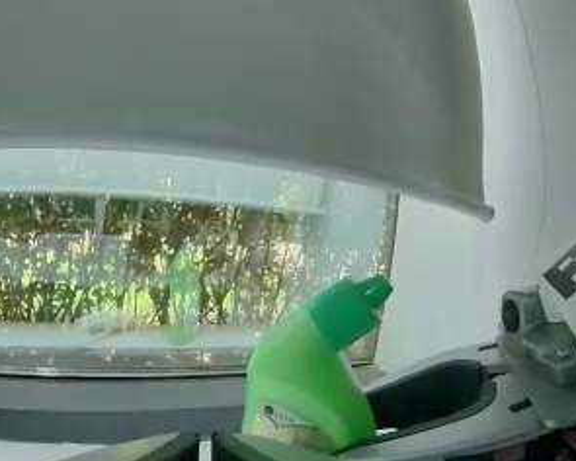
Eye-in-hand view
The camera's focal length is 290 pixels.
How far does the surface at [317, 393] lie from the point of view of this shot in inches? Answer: ~5in.
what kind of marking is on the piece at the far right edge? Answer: a black and white blocky pattern
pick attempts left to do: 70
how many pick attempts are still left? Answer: 70 pick attempts
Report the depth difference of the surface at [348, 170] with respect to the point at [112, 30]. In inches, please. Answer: ~4in.
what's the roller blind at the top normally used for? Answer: it's pulled down over a window to block light or give privacy.
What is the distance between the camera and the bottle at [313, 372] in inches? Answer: ~5in.
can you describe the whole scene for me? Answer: a bright green bottle with an angled neck and a darker green cap stands in front of a window, with parts of a gripper around it. a plain grey blind is partly lowered over the glass, and there are bushes outside. the wall on the right is white.
